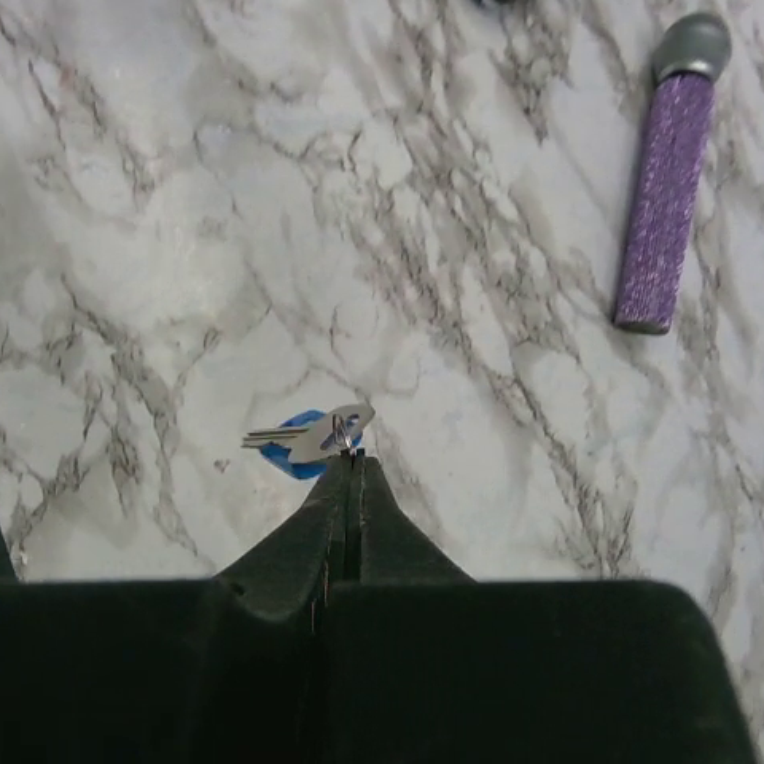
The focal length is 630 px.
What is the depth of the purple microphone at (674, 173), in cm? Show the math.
True span: about 3.9 cm
Endpoints: (640, 166), (698, 178)
Span in the image = sqrt((698 - 640)^2 + (178 - 166)^2) = 59 px
Depth = focal length * true span / span in the image = 630 * 3.9 / 59 = 41.6 cm
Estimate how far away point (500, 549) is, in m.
0.39
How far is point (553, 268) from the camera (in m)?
0.42
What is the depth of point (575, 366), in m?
0.42
